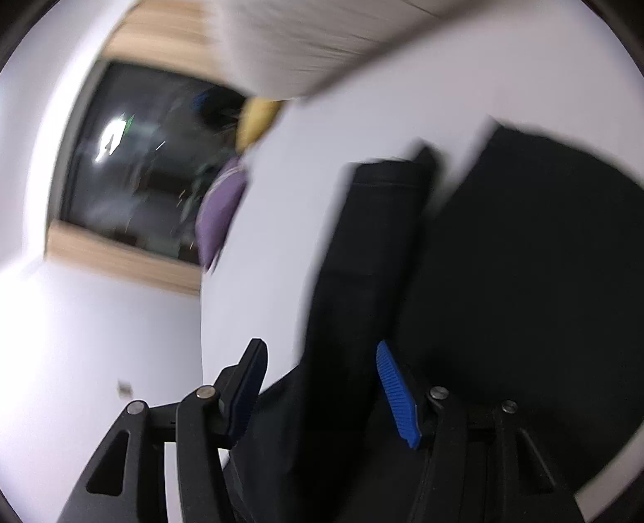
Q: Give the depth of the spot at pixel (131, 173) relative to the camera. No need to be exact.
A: 2226 mm
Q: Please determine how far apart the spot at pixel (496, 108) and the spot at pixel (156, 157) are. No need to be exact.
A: 3176 mm
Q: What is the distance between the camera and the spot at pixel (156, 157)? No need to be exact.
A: 2310 mm
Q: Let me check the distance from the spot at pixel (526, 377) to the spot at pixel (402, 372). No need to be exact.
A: 63 mm
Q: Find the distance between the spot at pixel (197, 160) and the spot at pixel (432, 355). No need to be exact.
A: 3133 mm
